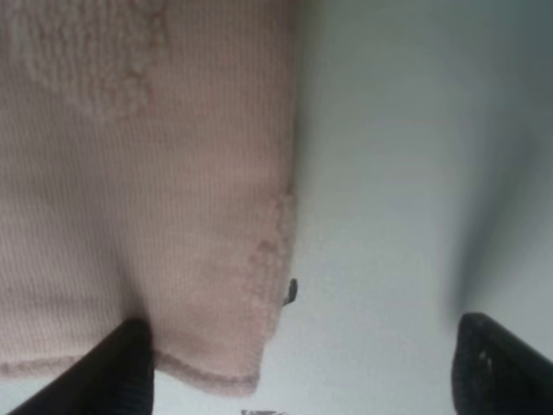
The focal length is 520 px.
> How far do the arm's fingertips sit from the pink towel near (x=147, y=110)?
Approximately 0.062 m.
